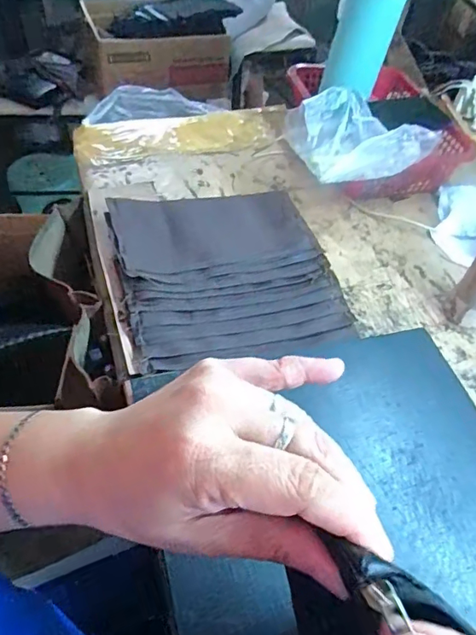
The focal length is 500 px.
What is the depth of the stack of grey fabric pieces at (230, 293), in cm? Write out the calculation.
Edge pixels: (120, 282), (339, 284)
Real size: about 23.9 cm
Size in the image = sqrt((339 - 120)^2 + (284 - 282)^2) = 219 px
Distance from the camera = focal length * real size / size in the image = 500 * 23.9 / 219 = 54.6 cm
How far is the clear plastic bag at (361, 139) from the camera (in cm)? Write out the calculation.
Edge pixels: (289, 110), (407, 168)
Real size: about 15.6 cm
Size in the image = sqrt((407 - 289)^2 + (168 - 110)^2) = 131 px
Distance from the camera = focal length * real size / size in the image = 500 * 15.6 / 131 = 59.5 cm
